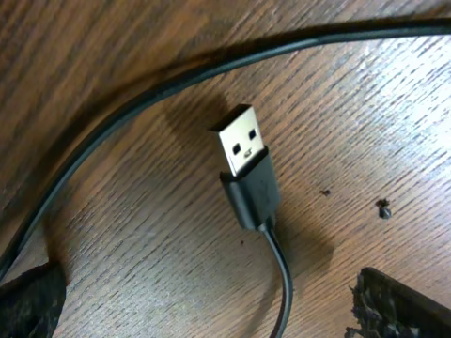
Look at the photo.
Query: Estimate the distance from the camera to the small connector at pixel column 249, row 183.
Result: Around 3 inches.
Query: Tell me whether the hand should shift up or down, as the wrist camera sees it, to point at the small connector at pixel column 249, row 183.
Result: Up.
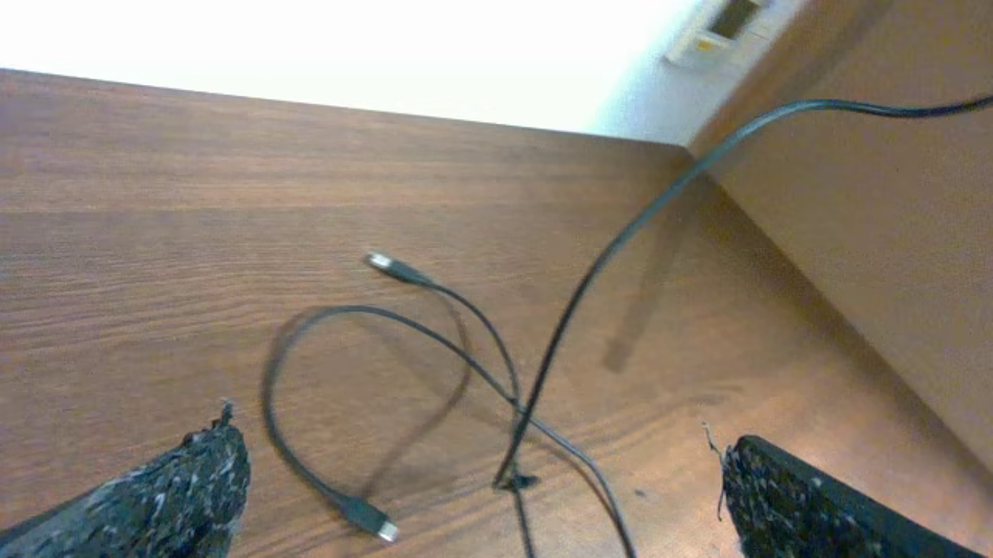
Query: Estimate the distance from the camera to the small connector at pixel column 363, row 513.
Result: Around 11 inches.
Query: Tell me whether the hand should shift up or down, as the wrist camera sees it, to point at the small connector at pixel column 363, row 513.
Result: Down.
